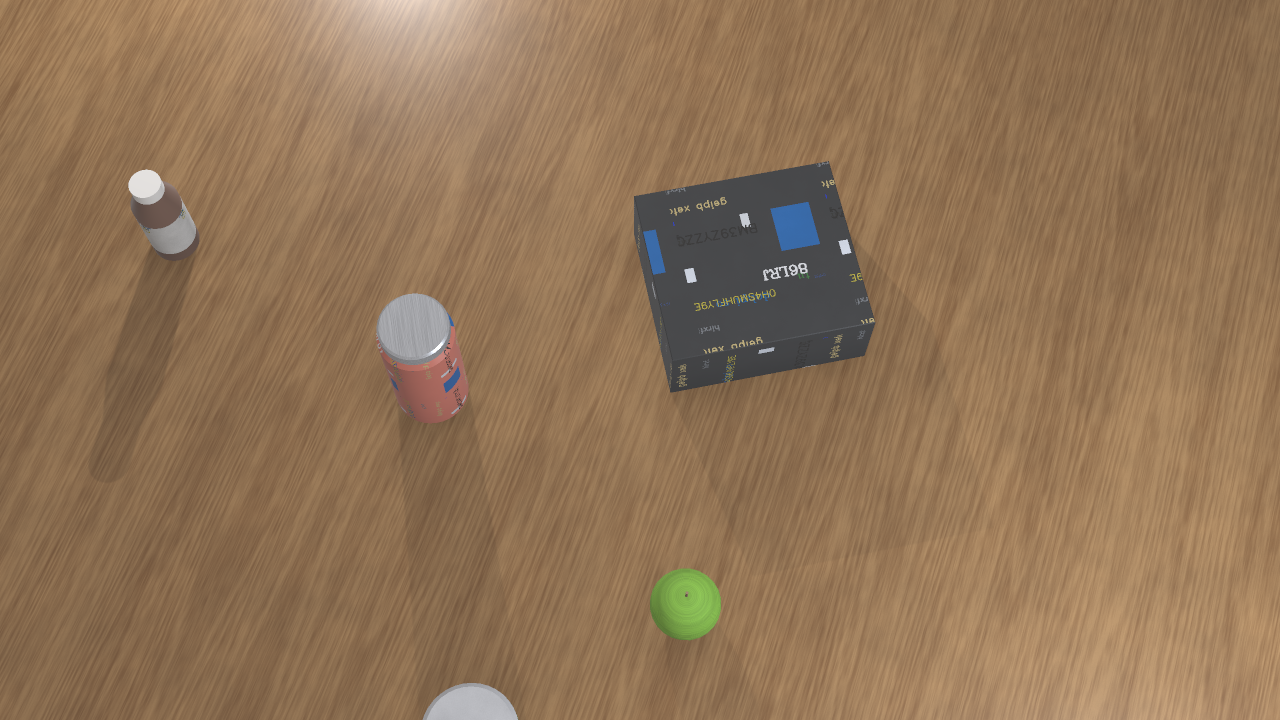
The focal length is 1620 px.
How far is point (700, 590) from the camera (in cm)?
141.5
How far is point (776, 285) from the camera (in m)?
1.506
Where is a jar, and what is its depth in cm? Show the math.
Pixel: (422, 358)
Opposite edges: (385, 367), (459, 349)
Apparent size = sqrt((459 - 385)^2 + (367 - 349)^2) = 76 px
Physical size: about 6.6 cm
Depth = focal length * physical size / apparent size = 1620 * 6.6 / 76 = 140.7 cm
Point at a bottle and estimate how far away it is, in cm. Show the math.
Pixel: (162, 216)
Opposite edges: (141, 227), (182, 202)
Apparent size = sqrt((182 - 141)^2 + (227 - 202)^2) = 48 px
Physical size: about 4.5 cm
Depth = focal length * physical size / apparent size = 1620 * 4.5 / 48 = 151.9 cm
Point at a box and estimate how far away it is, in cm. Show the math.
Pixel: (751, 276)
Opposite edges: (648, 295), (855, 255)
Apparent size = sqrt((855 - 648)^2 + (295 - 255)^2) = 211 px
Physical size: about 19.7 cm
Depth = focal length * physical size / apparent size = 1620 * 19.7 / 211 = 151.3 cm
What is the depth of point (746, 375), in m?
1.547
